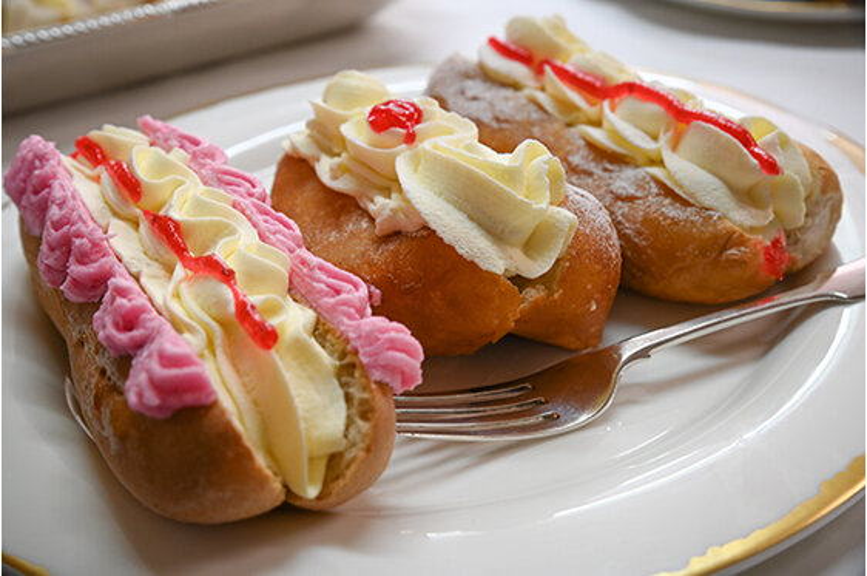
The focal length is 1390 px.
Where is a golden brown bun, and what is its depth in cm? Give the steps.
Position in the image: (644, 201)
Edges: (428, 87), (789, 272)
Apparent size = √((789 - 428)² + (272 - 87)²) = 406 px
Actual size ≈ 11.3 cm
Depth = focal length · actual size / apparent size = 1390 · 11.3 / 406 = 38.7 cm
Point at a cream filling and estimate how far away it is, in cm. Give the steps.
Position in the image: (204, 306)
Edges: (105, 127), (327, 460)
Apparent size = √((327 - 105)² + (460 - 127)²) = 400 px
Actual size ≈ 9.1 cm
Depth = focal length · actual size / apparent size = 1390 · 9.1 / 400 = 31.6 cm
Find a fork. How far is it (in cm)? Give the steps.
Position in the image: (590, 374)
Edges: (404, 434), (863, 277)
Apparent size = √((863 - 404)² + (434 - 277)²) = 485 px
Actual size ≈ 12.2 cm
Depth = focal length · actual size / apparent size = 1390 · 12.2 / 485 = 35.0 cm
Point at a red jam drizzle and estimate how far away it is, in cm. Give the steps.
Position in the image: (645, 96)
Edges: (488, 40), (778, 164)
Apparent size = √((778 - 488)² + (164 - 40)²) = 315 px
Actual size ≈ 9.1 cm
Depth = focal length · actual size / apparent size = 1390 · 9.1 / 315 = 40.2 cm
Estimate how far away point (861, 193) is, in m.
0.416
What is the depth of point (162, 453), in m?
0.300
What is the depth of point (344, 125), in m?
0.384
